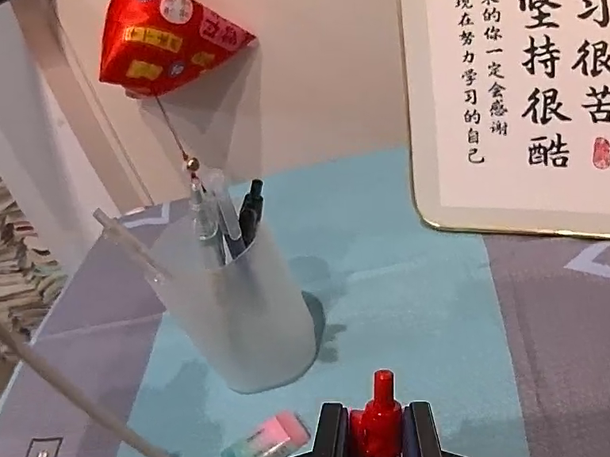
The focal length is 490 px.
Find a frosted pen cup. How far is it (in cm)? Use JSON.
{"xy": [243, 312], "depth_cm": 24.6}
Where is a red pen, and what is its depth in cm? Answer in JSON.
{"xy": [375, 427], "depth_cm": 11.0}
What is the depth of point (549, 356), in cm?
25.3
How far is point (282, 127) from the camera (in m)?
0.67
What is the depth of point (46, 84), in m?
0.56
